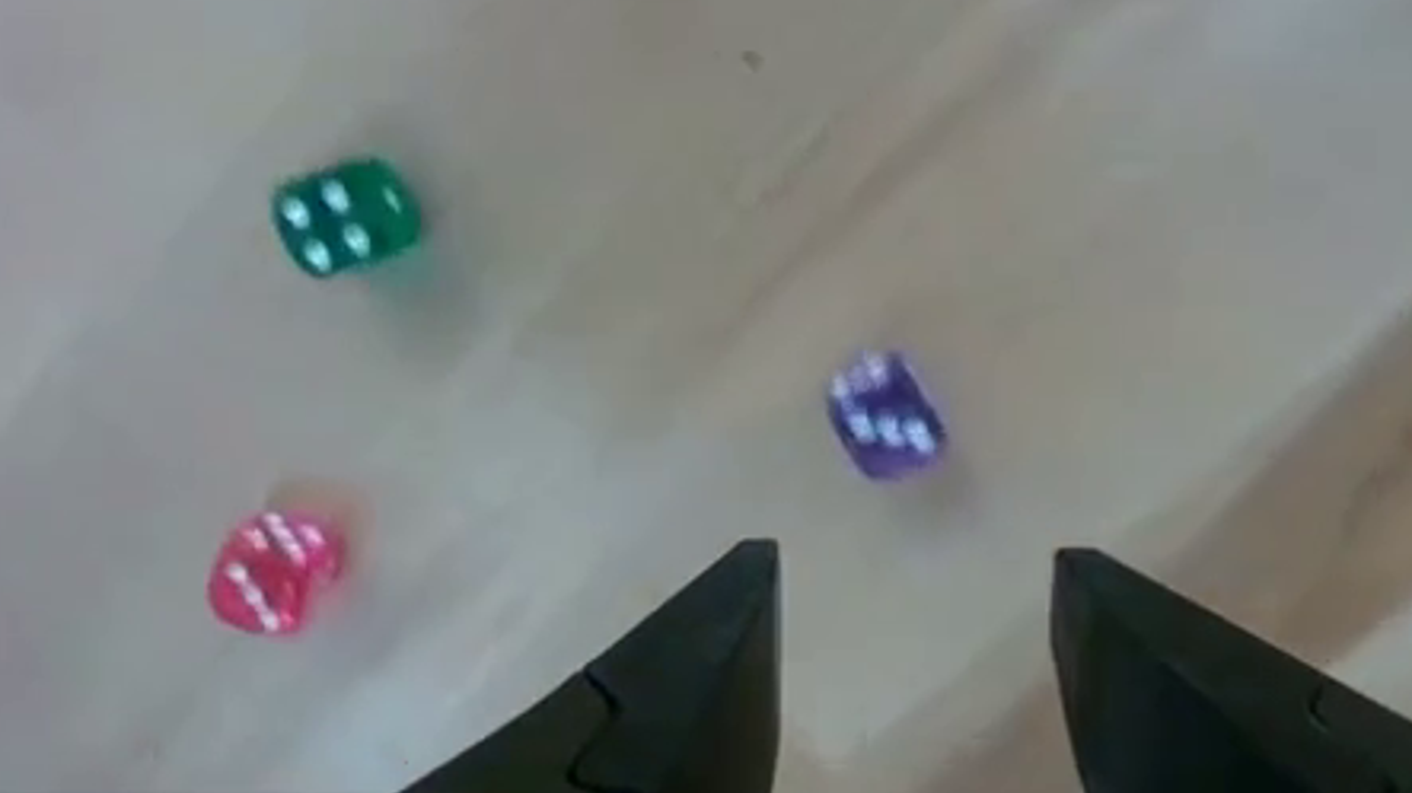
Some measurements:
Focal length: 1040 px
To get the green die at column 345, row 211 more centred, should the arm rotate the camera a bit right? no
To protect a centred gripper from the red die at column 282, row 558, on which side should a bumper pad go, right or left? left
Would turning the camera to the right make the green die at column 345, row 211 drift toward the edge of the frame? yes
